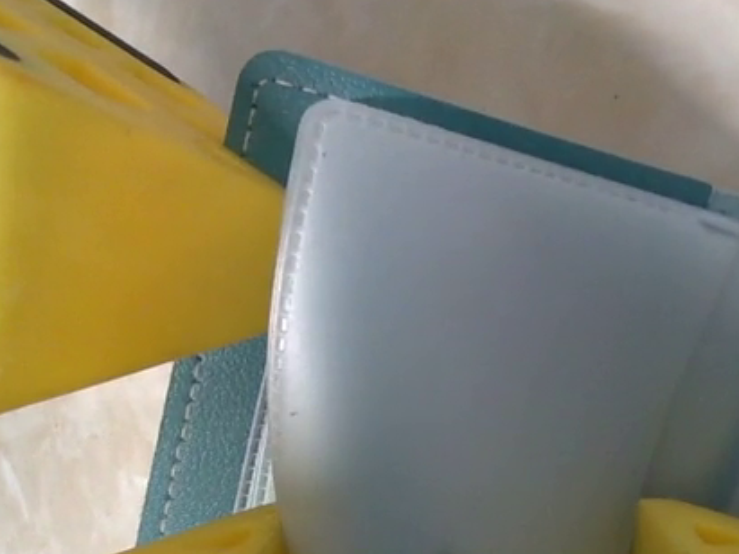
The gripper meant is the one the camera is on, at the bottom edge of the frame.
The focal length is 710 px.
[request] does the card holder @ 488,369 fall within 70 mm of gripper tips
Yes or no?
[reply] Yes.
